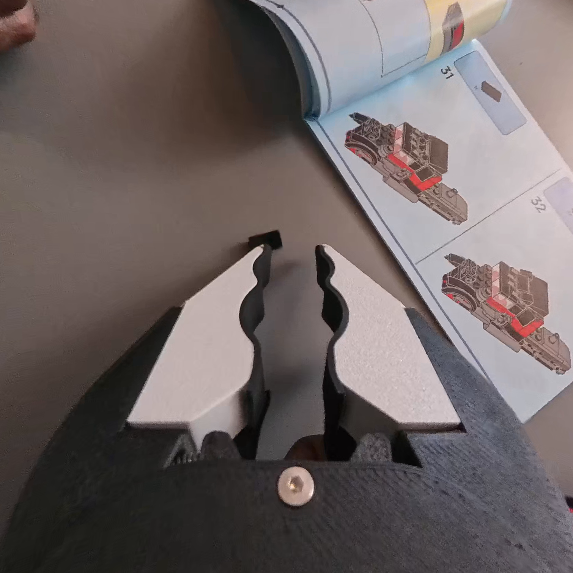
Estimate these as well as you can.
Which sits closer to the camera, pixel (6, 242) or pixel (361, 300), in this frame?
Pixel (361, 300)
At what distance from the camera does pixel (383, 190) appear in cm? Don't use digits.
Sixteen centimetres
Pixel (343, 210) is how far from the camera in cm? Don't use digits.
Sixteen centimetres
